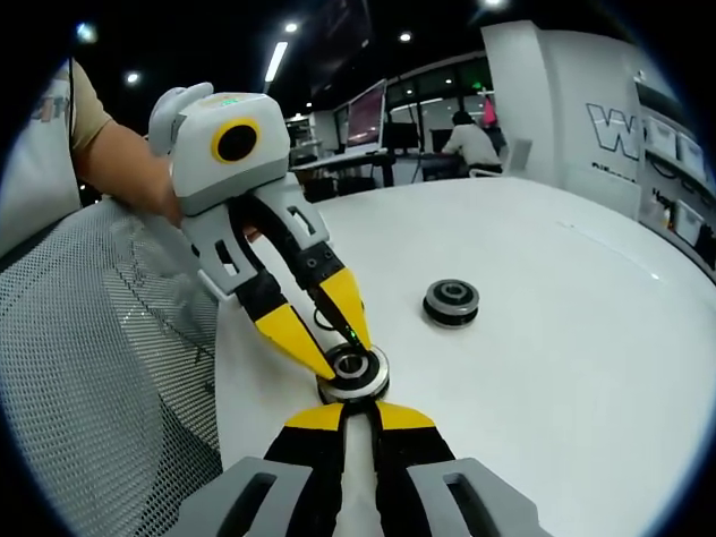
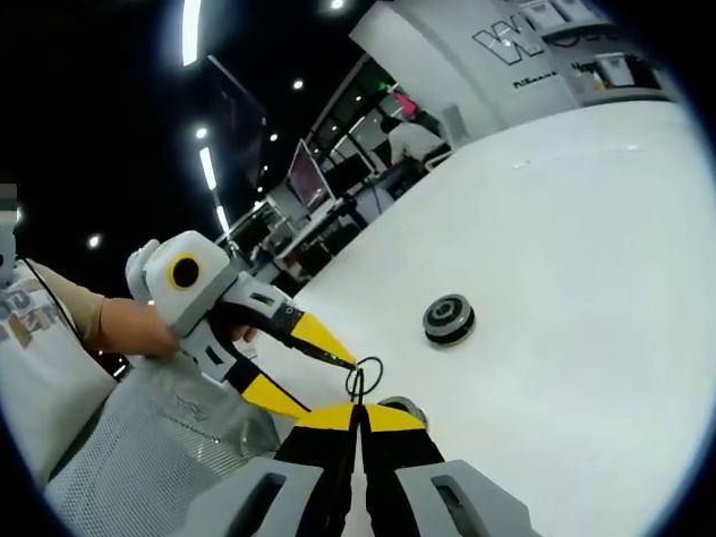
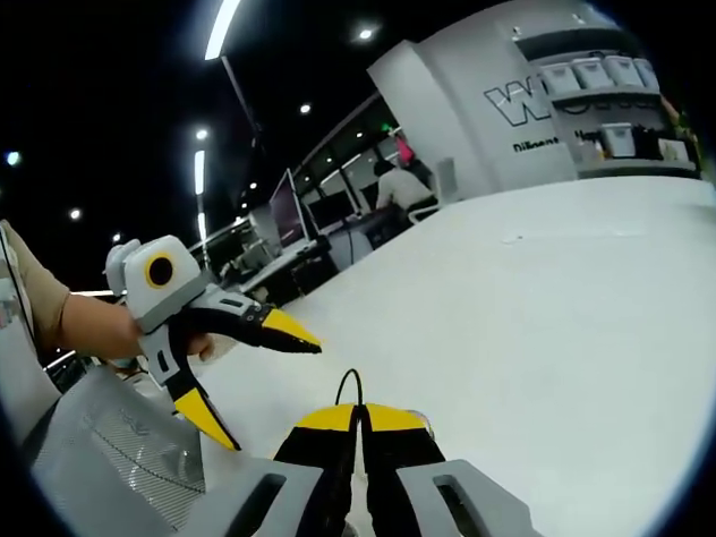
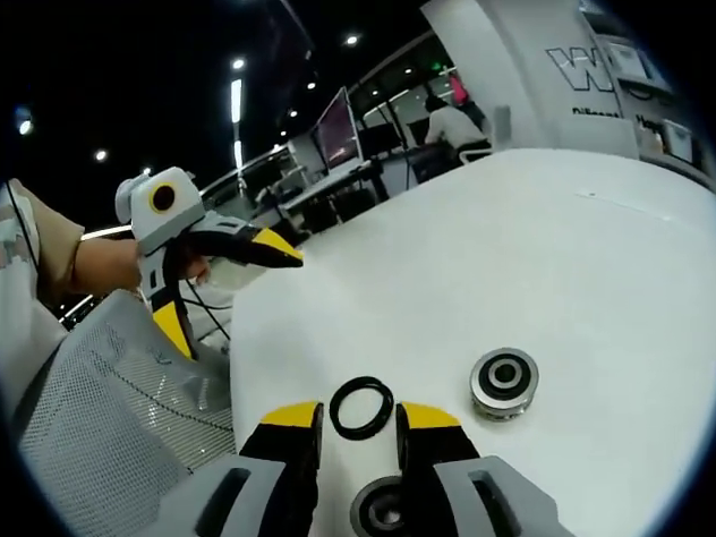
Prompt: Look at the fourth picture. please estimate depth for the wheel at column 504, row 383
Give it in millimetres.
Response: I'd estimate 99 mm.

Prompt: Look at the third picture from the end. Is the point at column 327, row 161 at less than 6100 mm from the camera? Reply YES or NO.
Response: YES.

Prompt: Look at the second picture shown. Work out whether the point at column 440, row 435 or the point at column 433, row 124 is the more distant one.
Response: The point at column 433, row 124 is more distant.

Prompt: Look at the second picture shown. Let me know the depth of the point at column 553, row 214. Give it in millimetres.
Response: 198 mm or so.

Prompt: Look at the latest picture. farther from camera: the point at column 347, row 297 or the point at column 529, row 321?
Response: It's the point at column 347, row 297.

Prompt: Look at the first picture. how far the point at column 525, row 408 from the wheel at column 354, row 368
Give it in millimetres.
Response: Around 105 mm.

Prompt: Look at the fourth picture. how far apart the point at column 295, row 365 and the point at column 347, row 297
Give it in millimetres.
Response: 104 mm

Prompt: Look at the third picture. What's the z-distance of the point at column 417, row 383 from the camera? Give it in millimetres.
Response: The point at column 417, row 383 sits about 192 mm away.

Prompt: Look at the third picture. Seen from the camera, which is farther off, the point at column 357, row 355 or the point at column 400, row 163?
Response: The more distant is the point at column 400, row 163.

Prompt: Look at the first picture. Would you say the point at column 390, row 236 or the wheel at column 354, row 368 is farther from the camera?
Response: The point at column 390, row 236, it's more distant.

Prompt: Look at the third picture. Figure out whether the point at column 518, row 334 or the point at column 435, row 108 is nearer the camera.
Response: The point at column 518, row 334 is the nearer one.

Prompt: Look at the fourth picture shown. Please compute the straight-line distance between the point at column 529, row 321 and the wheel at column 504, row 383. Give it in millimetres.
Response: Roughly 73 mm.

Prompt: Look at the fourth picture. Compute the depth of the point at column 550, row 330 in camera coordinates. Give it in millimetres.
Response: 128 mm.

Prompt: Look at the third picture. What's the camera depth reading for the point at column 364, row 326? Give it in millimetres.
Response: It's roughly 339 mm from the lens.

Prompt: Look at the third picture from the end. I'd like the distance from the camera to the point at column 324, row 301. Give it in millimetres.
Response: Roughly 432 mm.

